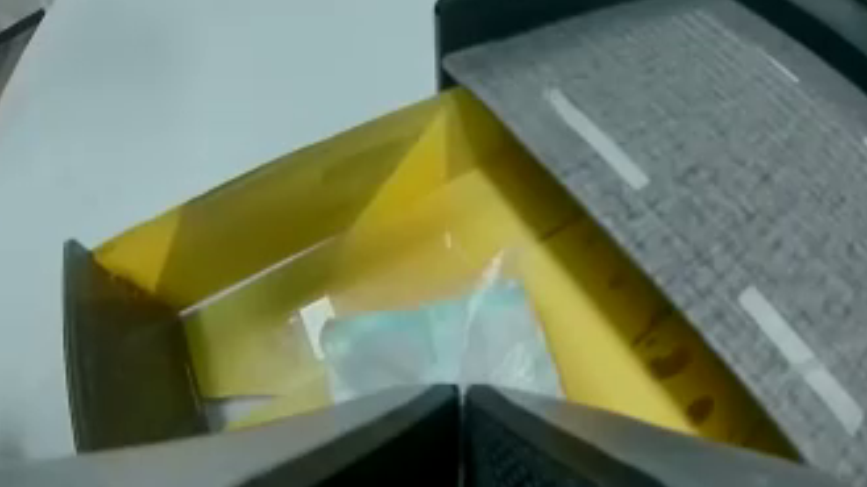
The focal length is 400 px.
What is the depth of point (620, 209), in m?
0.085
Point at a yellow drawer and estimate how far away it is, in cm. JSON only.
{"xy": [280, 206], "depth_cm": 11.8}
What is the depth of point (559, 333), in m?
0.123
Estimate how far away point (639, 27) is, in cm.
13.4
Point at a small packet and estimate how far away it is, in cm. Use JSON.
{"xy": [409, 330], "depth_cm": 11.8}
